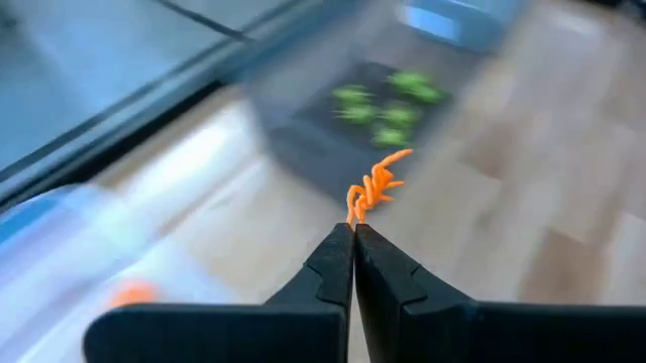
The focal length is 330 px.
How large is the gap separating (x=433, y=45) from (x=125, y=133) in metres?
0.350

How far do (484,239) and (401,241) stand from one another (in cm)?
6.2

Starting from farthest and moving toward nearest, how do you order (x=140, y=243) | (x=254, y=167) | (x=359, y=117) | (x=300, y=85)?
1. (x=300, y=85)
2. (x=359, y=117)
3. (x=254, y=167)
4. (x=140, y=243)

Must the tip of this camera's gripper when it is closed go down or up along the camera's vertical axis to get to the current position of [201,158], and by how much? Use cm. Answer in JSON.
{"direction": "up", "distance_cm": 4.2}

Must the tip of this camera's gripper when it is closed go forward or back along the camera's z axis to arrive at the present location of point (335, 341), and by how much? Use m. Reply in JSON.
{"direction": "back", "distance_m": 0.074}

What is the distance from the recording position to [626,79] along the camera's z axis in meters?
0.357

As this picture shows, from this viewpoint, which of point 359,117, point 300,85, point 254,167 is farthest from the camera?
point 300,85

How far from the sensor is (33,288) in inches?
8.87

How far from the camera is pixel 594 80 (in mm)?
357

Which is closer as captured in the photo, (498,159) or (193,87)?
(498,159)

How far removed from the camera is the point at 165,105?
31.7 centimetres

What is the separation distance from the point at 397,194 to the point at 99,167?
0.843 ft

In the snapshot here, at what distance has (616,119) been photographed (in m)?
0.319

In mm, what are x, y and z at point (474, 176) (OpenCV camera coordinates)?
(127, -6, 279)

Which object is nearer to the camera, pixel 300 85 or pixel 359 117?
pixel 359 117

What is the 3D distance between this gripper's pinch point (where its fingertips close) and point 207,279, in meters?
0.158

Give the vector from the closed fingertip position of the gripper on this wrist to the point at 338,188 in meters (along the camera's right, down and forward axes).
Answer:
(0.001, -0.016, 0.161)

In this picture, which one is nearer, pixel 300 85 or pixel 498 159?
pixel 498 159

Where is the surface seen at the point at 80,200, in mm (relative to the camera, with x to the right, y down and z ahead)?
(-203, 13, 268)

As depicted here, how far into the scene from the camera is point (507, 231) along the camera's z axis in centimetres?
24.7

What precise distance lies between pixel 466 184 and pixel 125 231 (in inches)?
10.94

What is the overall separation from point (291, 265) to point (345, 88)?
0.657ft

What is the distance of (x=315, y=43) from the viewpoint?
0.397 m

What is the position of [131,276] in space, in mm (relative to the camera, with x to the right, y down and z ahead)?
(-138, 66, 230)

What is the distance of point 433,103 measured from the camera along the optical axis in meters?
0.330

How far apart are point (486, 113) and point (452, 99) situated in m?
0.036

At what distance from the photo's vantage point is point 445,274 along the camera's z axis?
229mm
